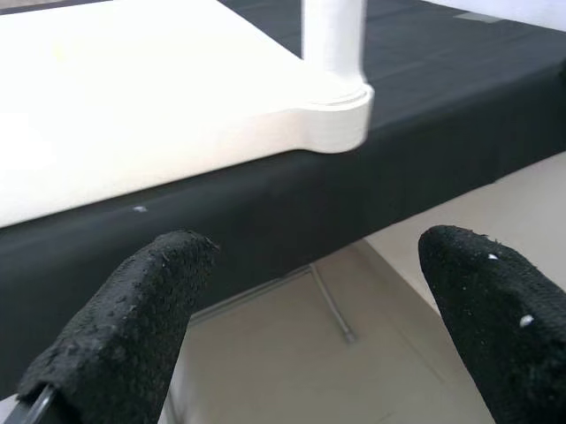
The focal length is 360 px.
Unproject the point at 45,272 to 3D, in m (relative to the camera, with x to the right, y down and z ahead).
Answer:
(-0.135, 0.034, 0.202)

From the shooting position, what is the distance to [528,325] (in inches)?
2.41

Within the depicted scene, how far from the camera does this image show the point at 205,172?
0.239m

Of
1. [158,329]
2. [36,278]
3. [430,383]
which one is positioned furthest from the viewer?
[430,383]

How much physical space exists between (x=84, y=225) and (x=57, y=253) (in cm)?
2.0

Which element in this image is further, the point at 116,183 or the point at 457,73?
the point at 457,73

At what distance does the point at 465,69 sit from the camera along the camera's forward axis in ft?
1.111

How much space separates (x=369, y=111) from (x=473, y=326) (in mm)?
197

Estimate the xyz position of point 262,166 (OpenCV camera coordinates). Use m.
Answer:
(-0.015, -0.030, 0.242)

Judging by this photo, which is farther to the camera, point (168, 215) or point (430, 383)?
point (430, 383)

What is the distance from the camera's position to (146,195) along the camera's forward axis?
0.739ft

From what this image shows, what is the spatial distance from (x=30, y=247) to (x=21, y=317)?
4.2cm

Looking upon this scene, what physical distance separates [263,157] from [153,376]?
193 mm

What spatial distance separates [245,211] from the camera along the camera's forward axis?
0.238 metres

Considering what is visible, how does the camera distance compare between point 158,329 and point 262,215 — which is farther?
point 262,215

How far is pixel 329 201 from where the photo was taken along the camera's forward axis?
0.264 meters

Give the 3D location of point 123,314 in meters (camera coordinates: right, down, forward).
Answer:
(-0.027, 0.017, 0.061)

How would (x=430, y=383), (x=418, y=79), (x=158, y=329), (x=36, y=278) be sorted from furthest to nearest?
(x=430, y=383)
(x=418, y=79)
(x=36, y=278)
(x=158, y=329)

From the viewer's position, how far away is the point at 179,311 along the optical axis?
0.079 m

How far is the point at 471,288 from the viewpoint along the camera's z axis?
0.077 meters

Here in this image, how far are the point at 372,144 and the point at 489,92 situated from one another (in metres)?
0.132

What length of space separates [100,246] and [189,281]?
0.148 metres

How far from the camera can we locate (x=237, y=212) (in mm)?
236
